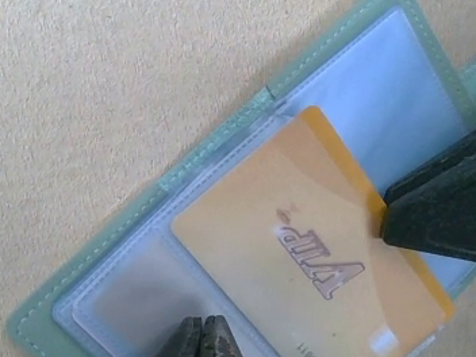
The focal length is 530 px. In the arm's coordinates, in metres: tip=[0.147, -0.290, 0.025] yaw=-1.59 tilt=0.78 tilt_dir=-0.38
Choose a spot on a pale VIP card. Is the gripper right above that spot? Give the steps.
Pale VIP card: at (283, 231)
Going straight down, the gripper lands at: (187, 315)
Gap right in the image ≈ 0.024 m
Gap up in the image ≈ 0.026 m
Image right, in the arm's axes = (cos(yaw), sin(yaw)) = (cos(-1.59), sin(-1.59)) = (-0.019, -1.000)
Image up, in the arm's axes = (-sin(yaw), cos(yaw)) = (1.000, -0.019)
Move = gap right × image right + gap up × image up = 0.024 × (-0.019, -1.000) + 0.026 × (1.000, -0.019) = (0.026, -0.024) m
Target = tip + move = (0.147, -0.290) + (0.026, -0.024) = (0.173, -0.314) m
Distance to move = √(0.026² + (-0.024)²) = 0.035 m
Lined up (within 0.02 m)? 0.035 ≥ 0.02, so no
